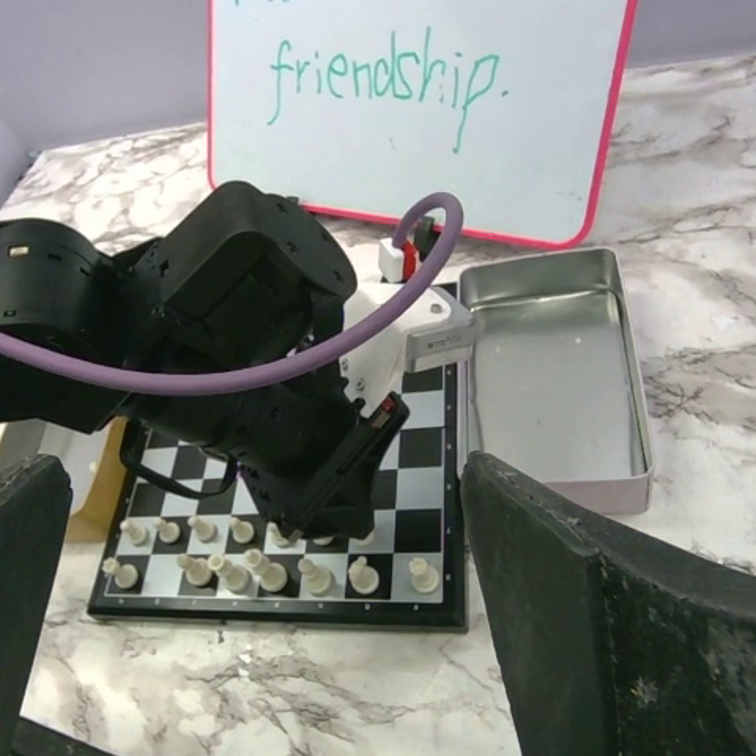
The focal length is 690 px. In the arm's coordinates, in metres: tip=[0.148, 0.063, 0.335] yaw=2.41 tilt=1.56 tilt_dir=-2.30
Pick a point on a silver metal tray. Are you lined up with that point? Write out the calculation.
Silver metal tray: at (553, 410)
Where the gripper would land if lowered vertically: (480, 753)
Gap right in the picture ≈ 0.090 m
Gap up in the picture ≈ 0.211 m
Picture right, in the arm's axes = (cos(yaw), sin(yaw)) = (cos(2.41), sin(2.41)) = (-0.744, 0.668)
Picture up, in the arm's axes = (-sin(yaw), cos(yaw)) = (-0.668, -0.744)
Move = gap right × picture right + gap up × picture up = 0.090 × (-0.744, 0.668) + 0.211 × (-0.668, -0.744) = (-0.208, -0.097) m
Goal = tip + move = (0.148, 0.063) + (-0.208, -0.097) = (-0.060, -0.034) m
Distance to move = √((-0.208)² + (-0.097)²) = 0.230 m
Lined up (within 0.02 m)? 0.230 ≥ 0.02, so no
